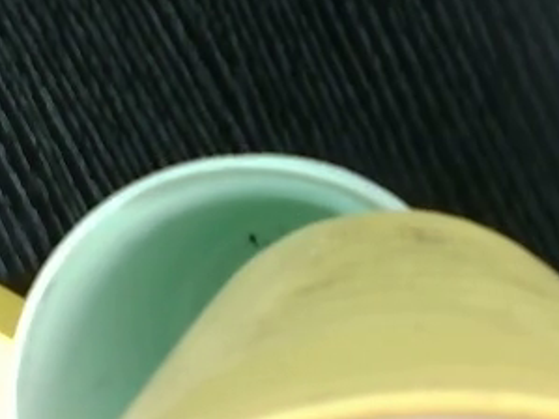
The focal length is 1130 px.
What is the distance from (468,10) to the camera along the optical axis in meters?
0.23

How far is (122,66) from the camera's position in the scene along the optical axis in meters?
0.24

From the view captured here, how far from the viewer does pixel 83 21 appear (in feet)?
0.80

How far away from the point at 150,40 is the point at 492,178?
78mm

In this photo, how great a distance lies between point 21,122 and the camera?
9.68 inches

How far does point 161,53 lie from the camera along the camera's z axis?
242 mm

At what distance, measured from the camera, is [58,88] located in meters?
0.24

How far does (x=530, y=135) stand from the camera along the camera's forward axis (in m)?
0.24

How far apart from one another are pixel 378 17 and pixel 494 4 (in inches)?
0.94

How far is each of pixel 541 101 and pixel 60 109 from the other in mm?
102

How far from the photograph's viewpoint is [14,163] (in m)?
0.25

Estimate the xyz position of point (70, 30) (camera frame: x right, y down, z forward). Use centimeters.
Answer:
(-4.5, -3.9, 24.3)

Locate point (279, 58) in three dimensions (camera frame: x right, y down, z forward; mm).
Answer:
(0, -32, 240)
